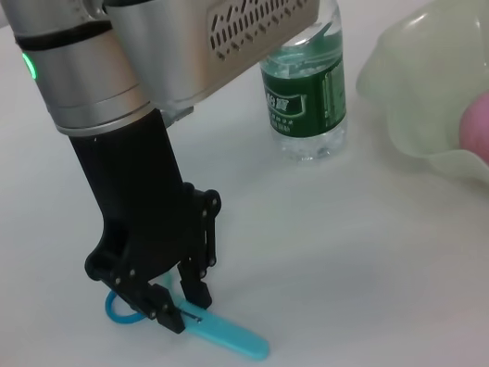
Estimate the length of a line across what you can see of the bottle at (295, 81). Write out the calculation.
Real size ≈ 5.6 cm
Endpoints: (264, 83), (343, 78)
Size in pixels = √((343 - 264)² + (83 - 78)²) = 79 px
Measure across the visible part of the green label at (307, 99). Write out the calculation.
Real size ≈ 5.5 cm
Endpoints: (269, 107), (344, 93)
Size in pixels = √((344 - 269)² + (107 - 93)²) = 76 px
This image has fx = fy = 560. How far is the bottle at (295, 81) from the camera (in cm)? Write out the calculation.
Depth = focal length × real size / size in pixels = 560 × 5.6 / 79 = 39.7 cm
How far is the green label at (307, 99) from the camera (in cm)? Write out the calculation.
Depth = focal length × real size / size in pixels = 560 × 5.5 / 76 = 40.5 cm
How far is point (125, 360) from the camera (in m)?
0.365
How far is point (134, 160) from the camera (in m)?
0.272
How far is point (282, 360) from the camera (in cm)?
33.9
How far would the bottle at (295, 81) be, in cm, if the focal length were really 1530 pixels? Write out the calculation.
Depth = focal length × real size / size in pixels = 1530 × 5.6 / 79 = 108.5 cm
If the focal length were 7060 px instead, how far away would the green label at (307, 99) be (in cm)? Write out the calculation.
Depth = focal length × real size / size in pixels = 7060 × 5.5 / 76 = 510.9 cm
